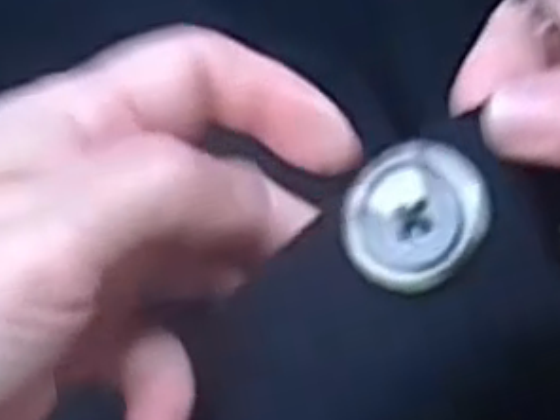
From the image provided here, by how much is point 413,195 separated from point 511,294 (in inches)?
1.55

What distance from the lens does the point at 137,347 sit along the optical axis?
0.867 feet

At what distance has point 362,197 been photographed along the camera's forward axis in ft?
0.758

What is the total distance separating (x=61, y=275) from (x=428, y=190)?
2.62 inches

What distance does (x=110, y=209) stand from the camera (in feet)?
0.712

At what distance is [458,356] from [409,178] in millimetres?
51

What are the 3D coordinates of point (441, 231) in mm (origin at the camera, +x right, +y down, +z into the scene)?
(29, 4, 223)

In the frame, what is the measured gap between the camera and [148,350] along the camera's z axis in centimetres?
26.4

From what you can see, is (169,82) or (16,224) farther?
(169,82)

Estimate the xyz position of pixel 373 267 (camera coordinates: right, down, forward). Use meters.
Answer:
(0.017, 0.011, 0.227)

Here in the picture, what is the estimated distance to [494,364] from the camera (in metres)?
0.260

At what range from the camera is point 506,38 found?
0.253 m

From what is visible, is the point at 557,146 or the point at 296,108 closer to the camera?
the point at 557,146

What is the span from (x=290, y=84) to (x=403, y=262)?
0.050 m

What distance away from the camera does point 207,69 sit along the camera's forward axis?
0.830 feet

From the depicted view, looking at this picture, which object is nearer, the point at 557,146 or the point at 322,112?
the point at 557,146

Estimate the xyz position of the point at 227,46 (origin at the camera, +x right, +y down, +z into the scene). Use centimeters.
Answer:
(-1.0, -3.3, 25.6)

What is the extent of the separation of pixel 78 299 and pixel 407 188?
0.203 feet

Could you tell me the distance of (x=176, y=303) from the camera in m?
0.274

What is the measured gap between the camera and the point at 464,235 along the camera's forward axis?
0.221 metres
